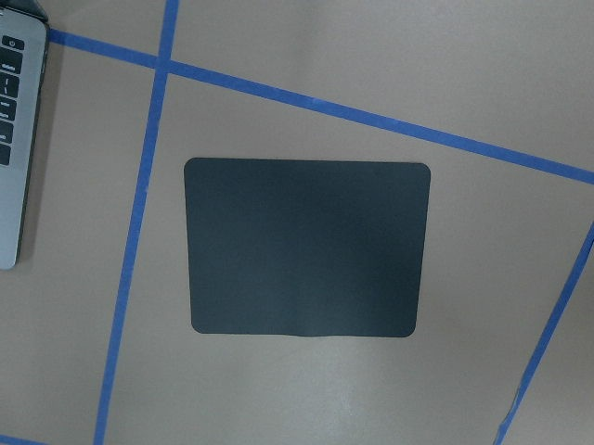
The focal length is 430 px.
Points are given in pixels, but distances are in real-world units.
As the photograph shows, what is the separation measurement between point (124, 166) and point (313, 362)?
0.249m

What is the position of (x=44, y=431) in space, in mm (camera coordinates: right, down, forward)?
(-256, 214, 431)

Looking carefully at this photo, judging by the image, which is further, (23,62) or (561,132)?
(561,132)

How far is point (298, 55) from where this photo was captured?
0.338m

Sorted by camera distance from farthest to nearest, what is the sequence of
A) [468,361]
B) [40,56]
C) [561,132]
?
[468,361] > [561,132] > [40,56]

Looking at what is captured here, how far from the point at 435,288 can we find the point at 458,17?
22.9 cm

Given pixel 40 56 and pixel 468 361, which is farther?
pixel 468 361

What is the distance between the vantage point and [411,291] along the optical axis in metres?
0.393

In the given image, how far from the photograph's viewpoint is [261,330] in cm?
40.3

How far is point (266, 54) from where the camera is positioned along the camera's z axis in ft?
1.107

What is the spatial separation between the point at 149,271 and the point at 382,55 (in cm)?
27.1

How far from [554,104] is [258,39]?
9.65 inches

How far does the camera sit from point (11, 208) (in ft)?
1.186

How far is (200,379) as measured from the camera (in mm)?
416

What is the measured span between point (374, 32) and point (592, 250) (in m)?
0.273

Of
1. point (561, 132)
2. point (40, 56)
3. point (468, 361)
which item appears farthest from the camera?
point (468, 361)

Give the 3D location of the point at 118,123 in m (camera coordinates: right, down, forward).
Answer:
(-0.146, -0.080, 0.350)

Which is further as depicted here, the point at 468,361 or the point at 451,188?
the point at 468,361

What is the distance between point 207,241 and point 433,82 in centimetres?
23.2

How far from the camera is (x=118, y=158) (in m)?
0.358

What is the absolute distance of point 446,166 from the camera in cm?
36.2

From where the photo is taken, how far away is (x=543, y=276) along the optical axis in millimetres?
391

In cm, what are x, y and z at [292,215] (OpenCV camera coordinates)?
(-0.4, -0.5, 37.3)
